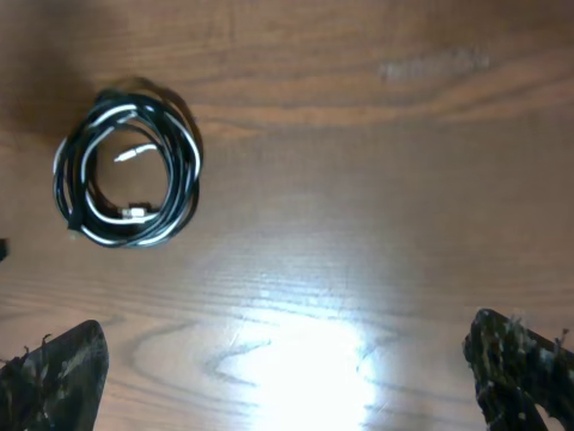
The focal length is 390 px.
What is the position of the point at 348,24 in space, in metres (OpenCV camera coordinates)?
(0.051, -0.158, 0.321)

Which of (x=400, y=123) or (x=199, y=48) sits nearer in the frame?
(x=400, y=123)

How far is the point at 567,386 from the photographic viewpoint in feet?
0.23

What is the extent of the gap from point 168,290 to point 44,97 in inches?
9.43

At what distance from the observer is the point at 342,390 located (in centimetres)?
35.5

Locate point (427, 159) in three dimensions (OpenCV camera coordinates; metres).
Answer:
(0.114, -0.045, 0.318)

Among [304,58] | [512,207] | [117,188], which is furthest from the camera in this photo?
[117,188]

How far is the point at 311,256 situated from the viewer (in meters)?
0.35

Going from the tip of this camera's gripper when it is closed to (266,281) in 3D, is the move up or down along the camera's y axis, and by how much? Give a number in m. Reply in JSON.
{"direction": "down", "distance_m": 0.027}

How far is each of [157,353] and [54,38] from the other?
34.0cm

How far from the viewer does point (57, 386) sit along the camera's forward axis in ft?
0.26

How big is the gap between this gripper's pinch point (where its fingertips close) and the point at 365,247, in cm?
25.2

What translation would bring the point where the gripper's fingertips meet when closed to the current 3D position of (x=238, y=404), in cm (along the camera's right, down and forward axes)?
(-4.5, 15.2, 28.8)

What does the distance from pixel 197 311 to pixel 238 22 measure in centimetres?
27.3

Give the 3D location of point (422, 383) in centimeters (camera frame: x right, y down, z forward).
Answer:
(11.7, 14.5, 33.8)

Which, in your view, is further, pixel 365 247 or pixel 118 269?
pixel 118 269

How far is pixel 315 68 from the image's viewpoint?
1.084 feet

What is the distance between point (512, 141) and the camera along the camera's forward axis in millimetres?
302

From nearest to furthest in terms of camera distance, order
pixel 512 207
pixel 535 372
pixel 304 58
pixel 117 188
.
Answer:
pixel 535 372, pixel 512 207, pixel 304 58, pixel 117 188

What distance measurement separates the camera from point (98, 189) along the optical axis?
39.2 centimetres

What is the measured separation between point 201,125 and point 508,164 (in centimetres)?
26.2

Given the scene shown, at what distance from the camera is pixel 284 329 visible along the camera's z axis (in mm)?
362

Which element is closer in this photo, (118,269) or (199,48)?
(199,48)

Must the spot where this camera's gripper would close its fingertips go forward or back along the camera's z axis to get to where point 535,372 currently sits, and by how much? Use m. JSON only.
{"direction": "back", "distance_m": 0.019}

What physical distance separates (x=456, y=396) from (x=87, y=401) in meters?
0.33

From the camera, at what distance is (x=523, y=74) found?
296 millimetres

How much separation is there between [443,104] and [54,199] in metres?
0.39
